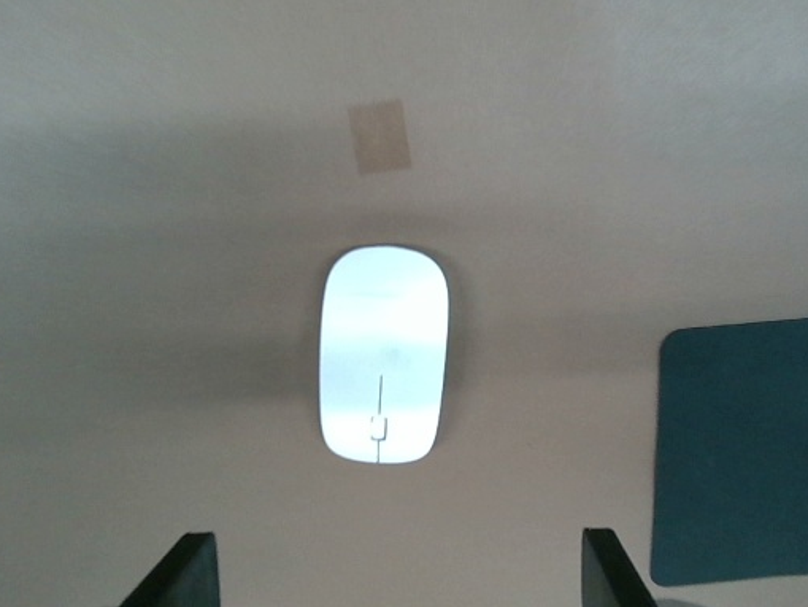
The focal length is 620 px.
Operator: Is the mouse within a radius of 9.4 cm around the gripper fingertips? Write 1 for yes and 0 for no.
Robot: 0
